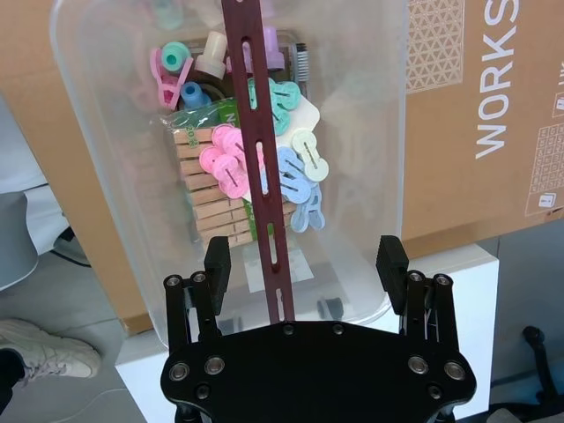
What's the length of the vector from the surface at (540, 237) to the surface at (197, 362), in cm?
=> Roughly 137.1 centimeters
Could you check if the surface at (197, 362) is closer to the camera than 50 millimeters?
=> No
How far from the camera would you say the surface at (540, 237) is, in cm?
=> Roughly 114.6 centimeters
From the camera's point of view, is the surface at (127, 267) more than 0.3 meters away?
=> Yes
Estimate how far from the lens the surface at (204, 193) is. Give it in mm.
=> Roughly 328 millimeters
